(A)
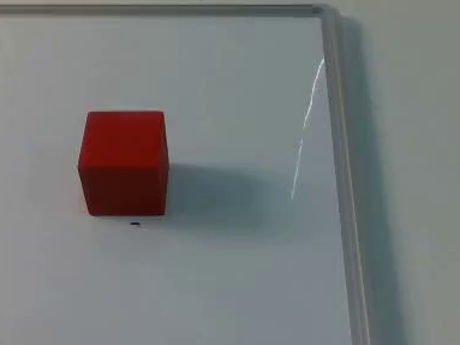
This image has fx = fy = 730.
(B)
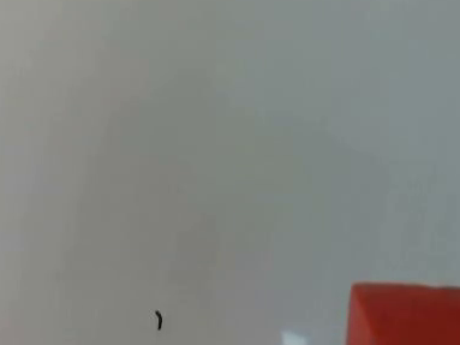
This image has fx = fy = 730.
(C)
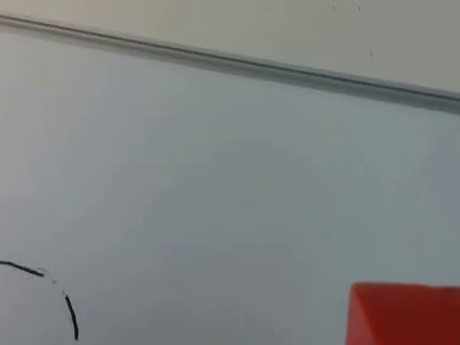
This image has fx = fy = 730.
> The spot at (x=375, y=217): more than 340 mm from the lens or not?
Yep.
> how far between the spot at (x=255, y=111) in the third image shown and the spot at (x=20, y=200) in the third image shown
173 mm.
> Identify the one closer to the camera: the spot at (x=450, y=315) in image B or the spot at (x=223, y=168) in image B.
The spot at (x=450, y=315) in image B.
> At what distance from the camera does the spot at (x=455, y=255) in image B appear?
351 mm.
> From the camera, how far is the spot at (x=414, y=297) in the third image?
125 mm.
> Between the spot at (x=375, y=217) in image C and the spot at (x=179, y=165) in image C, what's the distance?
137 mm.
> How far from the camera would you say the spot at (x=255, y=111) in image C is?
520 mm.
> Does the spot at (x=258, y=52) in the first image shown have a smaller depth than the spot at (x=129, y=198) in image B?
Nope.
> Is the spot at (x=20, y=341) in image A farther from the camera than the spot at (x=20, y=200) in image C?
Nope.
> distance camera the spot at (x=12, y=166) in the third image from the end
511 mm.
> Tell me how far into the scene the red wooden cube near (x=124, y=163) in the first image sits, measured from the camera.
440 mm.
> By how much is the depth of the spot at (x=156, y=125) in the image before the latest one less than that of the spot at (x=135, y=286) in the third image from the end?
88 mm.
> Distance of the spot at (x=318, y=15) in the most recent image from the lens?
558 mm.
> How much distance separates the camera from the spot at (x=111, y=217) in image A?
477 mm.
